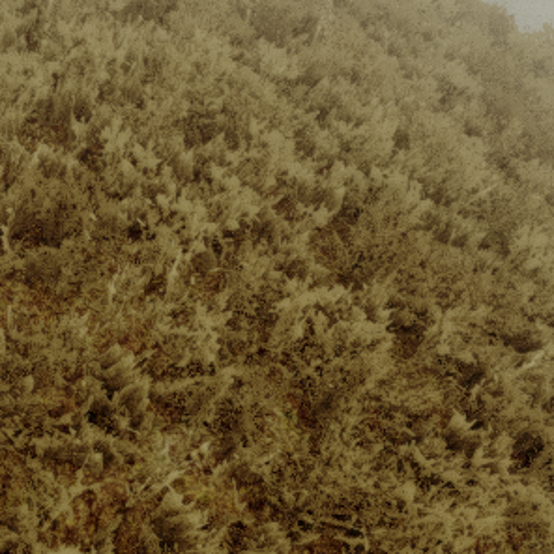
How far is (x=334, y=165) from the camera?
17.9 feet

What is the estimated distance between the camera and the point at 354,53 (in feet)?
21.0

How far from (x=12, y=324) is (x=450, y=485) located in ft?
8.90

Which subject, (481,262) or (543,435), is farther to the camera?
(481,262)

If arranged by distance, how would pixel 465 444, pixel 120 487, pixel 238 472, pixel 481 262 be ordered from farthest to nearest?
pixel 481 262 → pixel 465 444 → pixel 238 472 → pixel 120 487

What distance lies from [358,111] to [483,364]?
265 centimetres

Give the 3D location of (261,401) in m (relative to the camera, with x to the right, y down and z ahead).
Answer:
(-0.12, 0.66, 3.44)

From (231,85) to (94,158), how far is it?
173 centimetres

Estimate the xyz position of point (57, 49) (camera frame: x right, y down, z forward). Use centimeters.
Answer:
(-177, -185, 444)

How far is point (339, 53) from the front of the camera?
6173 millimetres

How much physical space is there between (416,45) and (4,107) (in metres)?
6.05

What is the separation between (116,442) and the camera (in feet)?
10.2

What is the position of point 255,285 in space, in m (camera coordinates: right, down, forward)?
(-0.16, 0.03, 3.86)

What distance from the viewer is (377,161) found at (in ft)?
18.1

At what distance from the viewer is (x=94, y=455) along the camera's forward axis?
9.66ft

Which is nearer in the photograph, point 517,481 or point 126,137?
point 126,137

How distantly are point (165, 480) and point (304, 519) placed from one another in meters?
0.73

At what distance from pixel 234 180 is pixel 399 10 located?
16.3 feet

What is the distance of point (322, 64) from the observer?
631cm

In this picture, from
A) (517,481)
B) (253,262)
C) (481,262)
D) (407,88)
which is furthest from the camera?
(407,88)

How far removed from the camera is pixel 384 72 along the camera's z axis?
21.6ft

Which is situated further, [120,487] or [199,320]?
[199,320]

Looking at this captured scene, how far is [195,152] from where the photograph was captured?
468cm
